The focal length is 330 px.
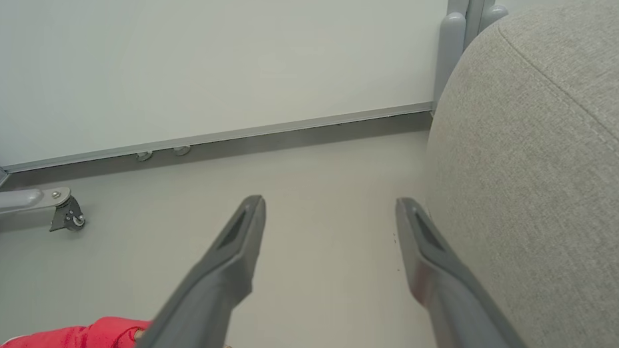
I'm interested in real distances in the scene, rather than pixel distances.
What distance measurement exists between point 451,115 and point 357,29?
0.320 meters

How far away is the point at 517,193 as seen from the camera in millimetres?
202

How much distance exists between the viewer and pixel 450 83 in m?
0.327

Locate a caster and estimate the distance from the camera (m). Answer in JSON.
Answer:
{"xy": [68, 217], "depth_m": 0.646}

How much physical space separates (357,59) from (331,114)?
117 millimetres

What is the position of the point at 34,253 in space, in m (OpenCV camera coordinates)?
(-0.554, 0.160, 0.644)

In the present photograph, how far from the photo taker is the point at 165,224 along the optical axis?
0.642 m

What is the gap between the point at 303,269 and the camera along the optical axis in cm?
51.6

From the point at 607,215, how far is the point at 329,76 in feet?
1.690

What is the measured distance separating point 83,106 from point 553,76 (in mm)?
745

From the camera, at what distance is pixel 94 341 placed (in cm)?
30.4

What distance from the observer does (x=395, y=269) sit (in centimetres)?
48.6

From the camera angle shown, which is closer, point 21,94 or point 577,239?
point 577,239

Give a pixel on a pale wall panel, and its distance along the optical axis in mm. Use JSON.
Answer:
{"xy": [192, 40], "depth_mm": 571}

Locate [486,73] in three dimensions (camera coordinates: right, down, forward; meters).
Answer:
(0.143, -0.081, 0.264)

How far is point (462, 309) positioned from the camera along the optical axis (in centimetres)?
6.6

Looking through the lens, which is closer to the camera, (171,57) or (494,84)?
(494,84)

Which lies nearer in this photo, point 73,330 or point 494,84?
point 494,84

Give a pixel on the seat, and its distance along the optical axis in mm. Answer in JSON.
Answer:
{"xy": [591, 173], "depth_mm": 160}

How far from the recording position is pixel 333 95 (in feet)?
2.085
